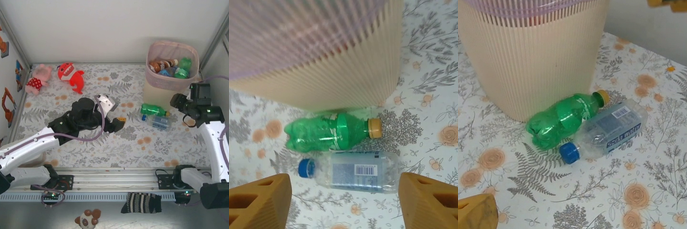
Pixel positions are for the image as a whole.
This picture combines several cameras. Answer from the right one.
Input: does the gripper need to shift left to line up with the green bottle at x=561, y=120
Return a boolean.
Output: True
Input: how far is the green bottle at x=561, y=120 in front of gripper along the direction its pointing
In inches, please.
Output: Roughly 11.3in.
